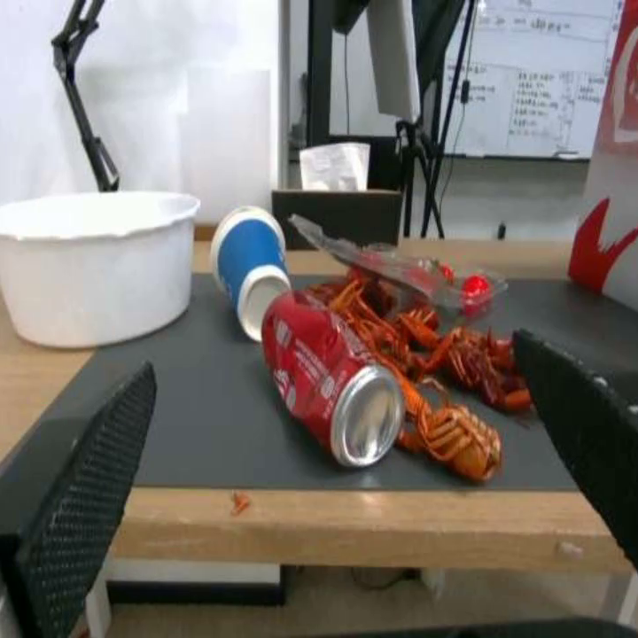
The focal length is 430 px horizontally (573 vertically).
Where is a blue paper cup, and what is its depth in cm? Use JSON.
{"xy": [247, 249], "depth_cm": 45.6}
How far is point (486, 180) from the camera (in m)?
2.837
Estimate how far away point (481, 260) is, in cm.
73.5
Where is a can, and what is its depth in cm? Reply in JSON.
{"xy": [345, 395], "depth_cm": 26.4}
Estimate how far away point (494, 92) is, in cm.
251.4
